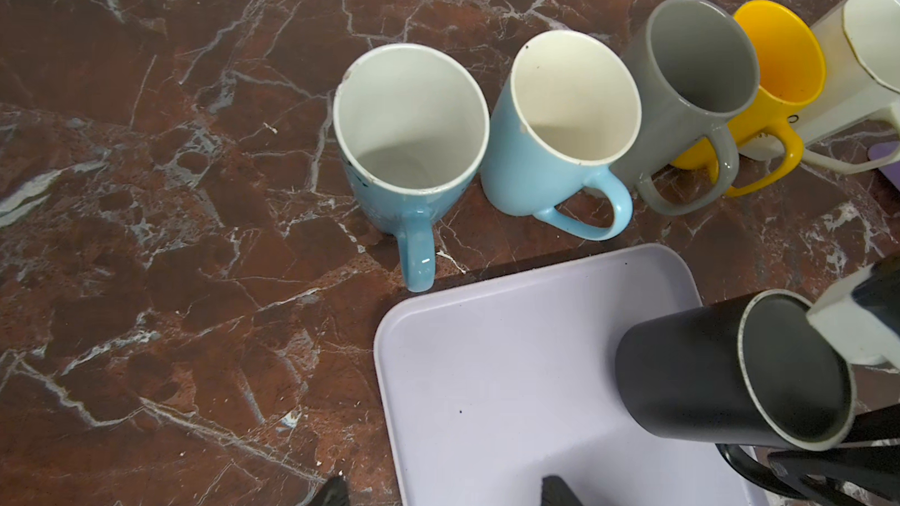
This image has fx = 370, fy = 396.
Which sideways direction, as seen in the image, moves the gripper away from the plain light-blue mug at pixel [567, 107]? left
The plain light-blue mug at pixel [567, 107] needs to end up where the black mug at pixel [730, 373] is; how far left/right, up/down and forward/back should it go by the camera's axes? (Unit: cm) Use signs: + is right and up and forward. [+6.3, -16.4, -7.3]
The black mug at pixel [730, 373] is the target. Which way does the tray at pixel [493, 354] have to move in the image to reach it, right or left? right
Which way, up or down in the image, would the tray at pixel [493, 354] have to slide to end up at the plain light-blue mug at pixel [567, 107]? up
Would the gripper's fingertips stop short of the tray at pixel [493, 354] on a forward move of 7.7 cm? (yes/no) yes
